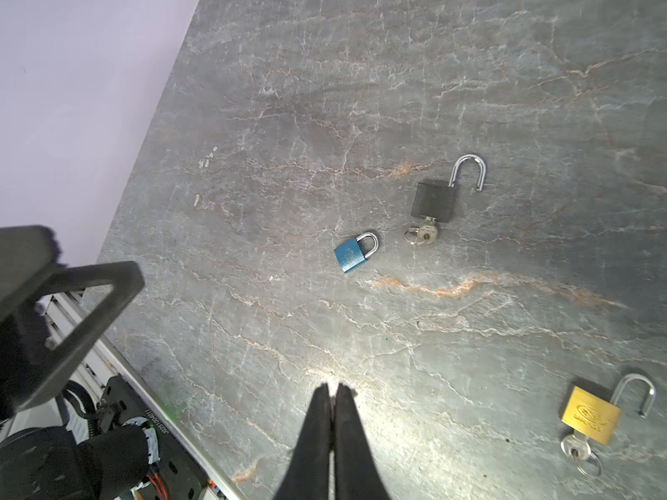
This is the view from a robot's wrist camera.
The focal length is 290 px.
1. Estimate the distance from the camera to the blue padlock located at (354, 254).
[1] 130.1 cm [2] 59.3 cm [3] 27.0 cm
[3]
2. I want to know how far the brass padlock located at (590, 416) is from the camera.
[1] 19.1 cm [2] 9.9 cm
[1]
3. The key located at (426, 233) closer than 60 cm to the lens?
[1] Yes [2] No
[1]
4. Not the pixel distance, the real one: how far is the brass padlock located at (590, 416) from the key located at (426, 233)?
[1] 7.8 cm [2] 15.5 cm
[2]
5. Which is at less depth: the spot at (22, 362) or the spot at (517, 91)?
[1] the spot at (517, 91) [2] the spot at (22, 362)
[2]
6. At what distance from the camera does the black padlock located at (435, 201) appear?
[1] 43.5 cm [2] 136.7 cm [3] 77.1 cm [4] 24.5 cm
[4]
